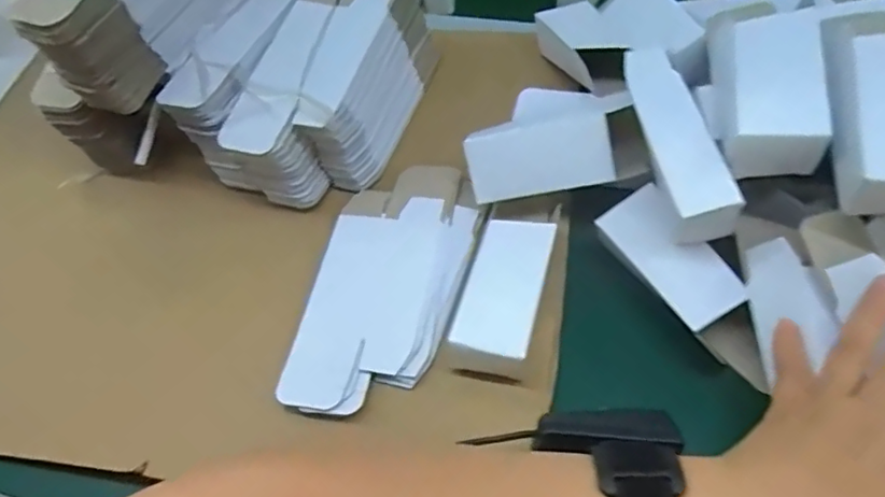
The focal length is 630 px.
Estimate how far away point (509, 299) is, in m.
0.356
